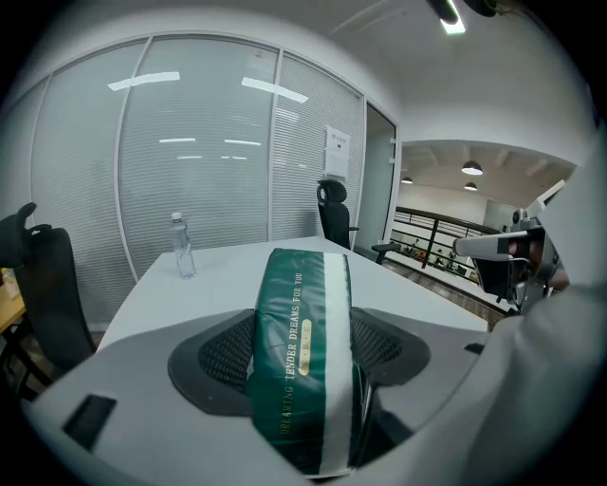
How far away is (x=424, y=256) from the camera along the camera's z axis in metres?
2.101

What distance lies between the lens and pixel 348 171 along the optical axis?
1416 mm

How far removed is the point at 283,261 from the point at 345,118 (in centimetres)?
176.9

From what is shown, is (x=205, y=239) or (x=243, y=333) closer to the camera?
(x=243, y=333)

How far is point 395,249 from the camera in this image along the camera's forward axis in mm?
973

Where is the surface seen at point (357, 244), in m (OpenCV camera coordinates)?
(0.961, 0.041, 2.443)

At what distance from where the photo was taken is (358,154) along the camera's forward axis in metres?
1.418

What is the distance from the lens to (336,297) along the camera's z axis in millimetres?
93

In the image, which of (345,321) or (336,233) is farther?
(336,233)

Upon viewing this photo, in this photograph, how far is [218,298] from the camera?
0.367m

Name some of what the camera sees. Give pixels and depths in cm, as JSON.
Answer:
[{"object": "green plastic-wrapped tissue pack", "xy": [302, 352], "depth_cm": 7.0}]

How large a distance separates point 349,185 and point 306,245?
103.0cm

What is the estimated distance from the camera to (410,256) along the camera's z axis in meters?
2.327

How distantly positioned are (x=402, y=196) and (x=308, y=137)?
9.335ft

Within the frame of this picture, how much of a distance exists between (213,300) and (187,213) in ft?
2.506

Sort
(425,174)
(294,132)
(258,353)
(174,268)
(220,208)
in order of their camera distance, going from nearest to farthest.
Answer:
(258,353), (174,268), (220,208), (294,132), (425,174)

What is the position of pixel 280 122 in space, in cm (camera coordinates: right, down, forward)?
(-17.4, -92.5, 91.7)

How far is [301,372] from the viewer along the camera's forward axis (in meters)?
0.063
